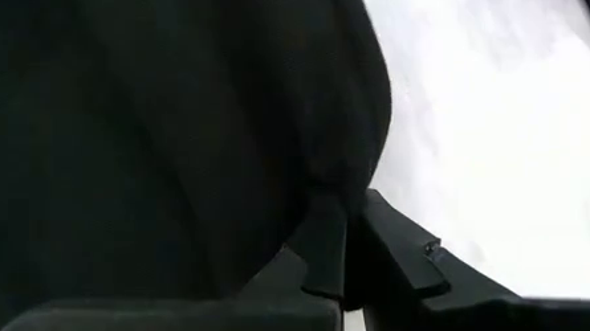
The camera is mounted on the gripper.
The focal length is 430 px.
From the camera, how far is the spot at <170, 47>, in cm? 10.9 centimeters
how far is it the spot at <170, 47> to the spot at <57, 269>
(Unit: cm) 6.2 centimeters
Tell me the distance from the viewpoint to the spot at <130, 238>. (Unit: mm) 111 millimeters
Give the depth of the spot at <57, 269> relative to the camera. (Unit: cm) 10.9 centimeters
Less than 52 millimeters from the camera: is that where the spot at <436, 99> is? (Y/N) N
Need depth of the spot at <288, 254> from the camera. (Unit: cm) 7.2 centimeters
